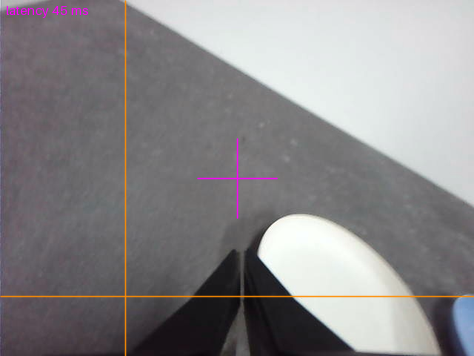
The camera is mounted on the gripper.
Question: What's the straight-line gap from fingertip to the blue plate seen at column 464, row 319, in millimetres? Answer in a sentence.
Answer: The blue plate seen at column 464, row 319 is 423 mm away.

